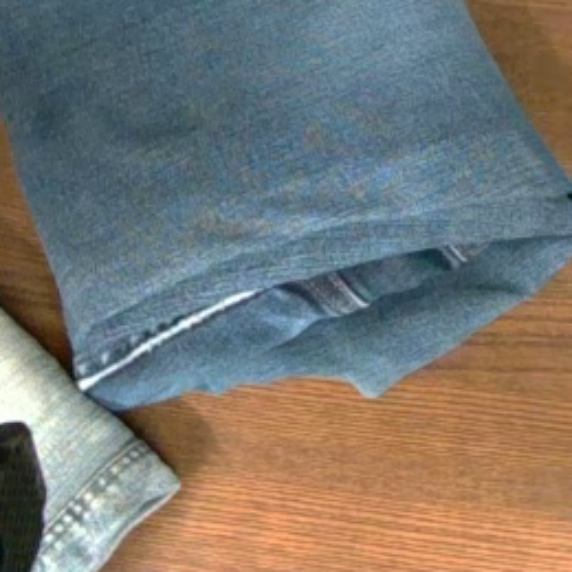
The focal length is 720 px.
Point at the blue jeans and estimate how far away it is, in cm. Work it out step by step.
Pixel: (300, 194)
Edge pixels: (26, 198), (477, 34)
Size in pixels = sqrt((477 - 26)^2 + (198 - 34)^2) = 480 px
Real size: about 18.4 cm
Depth = focal length * real size / size in pixels = 720 * 18.4 / 480 = 27.6 cm
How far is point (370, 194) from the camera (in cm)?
25.3
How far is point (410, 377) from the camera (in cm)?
29.3
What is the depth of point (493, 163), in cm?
26.2
